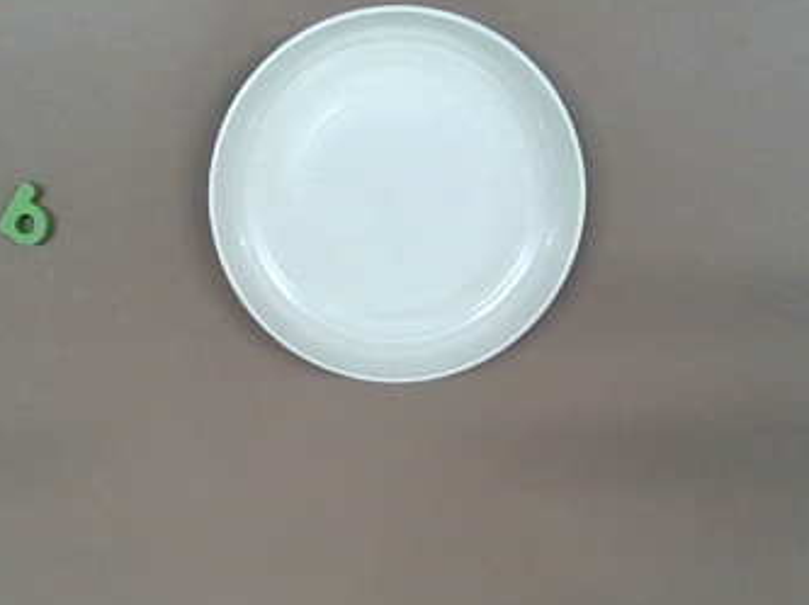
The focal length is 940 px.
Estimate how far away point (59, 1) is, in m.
0.493
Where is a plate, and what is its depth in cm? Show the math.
Pixel: (399, 171)
Edges: (210, 193), (584, 193)
Span in the image = 584 − 210 = 374 px
True span ≈ 19.7 cm
Distance = focal length × true span ÷ span in the image = 940 × 19.7 ÷ 374 = 49.5 cm
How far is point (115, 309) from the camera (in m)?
0.539
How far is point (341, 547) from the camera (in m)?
0.578
